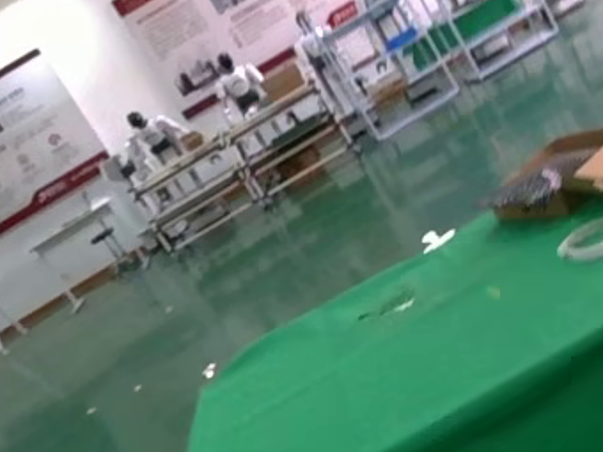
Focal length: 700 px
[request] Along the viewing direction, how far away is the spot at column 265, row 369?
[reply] 1.26 m.
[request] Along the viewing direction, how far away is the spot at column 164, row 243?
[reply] 6.99 m.
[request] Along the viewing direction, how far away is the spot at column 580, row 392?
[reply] 0.82 m.
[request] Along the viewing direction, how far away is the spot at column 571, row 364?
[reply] 0.82 m.
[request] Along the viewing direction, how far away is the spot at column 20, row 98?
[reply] 7.01 m.
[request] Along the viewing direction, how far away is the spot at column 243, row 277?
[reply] 4.90 m.
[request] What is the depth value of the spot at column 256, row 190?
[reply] 6.64 m.
